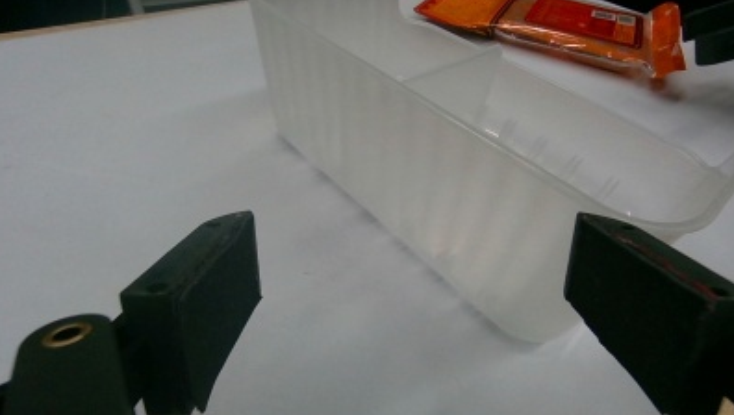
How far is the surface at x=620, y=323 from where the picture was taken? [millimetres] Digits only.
79
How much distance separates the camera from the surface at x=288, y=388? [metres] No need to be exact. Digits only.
0.16
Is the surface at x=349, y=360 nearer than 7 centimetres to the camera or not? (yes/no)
no
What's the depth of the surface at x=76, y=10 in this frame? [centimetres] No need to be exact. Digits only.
139
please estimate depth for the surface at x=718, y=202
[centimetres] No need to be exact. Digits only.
12
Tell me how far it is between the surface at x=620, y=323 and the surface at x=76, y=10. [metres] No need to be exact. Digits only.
1.82
